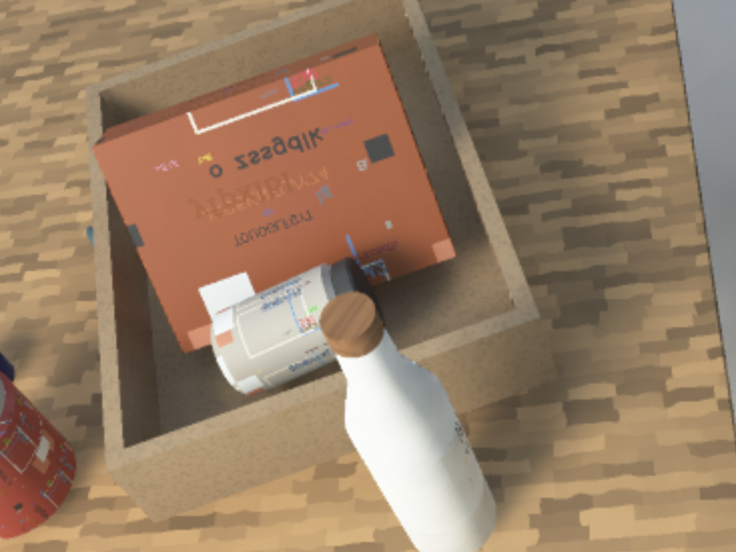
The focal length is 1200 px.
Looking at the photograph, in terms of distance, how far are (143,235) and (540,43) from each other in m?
0.40

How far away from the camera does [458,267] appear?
2.996 feet

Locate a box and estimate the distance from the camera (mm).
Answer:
(275, 185), 860 mm

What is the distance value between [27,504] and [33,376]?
143 millimetres

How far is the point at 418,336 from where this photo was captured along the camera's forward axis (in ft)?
2.91

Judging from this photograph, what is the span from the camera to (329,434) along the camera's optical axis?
0.82 m

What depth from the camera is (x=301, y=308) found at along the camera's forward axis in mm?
824

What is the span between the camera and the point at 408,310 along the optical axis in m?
0.90

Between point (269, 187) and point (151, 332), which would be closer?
point (269, 187)

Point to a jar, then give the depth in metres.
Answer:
(283, 328), 0.826 metres

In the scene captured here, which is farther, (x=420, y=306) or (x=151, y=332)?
(x=151, y=332)

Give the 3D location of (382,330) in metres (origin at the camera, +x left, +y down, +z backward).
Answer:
(-0.007, 0.028, -0.625)

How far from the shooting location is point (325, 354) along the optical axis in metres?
0.83

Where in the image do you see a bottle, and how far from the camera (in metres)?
(408, 434), 0.664 metres

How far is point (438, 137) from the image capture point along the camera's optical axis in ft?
3.29

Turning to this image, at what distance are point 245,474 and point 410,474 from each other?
187 mm

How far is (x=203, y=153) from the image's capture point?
85.1 cm

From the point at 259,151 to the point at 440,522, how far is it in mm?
291

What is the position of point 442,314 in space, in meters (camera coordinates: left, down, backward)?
(-0.055, 0.028, -0.891)
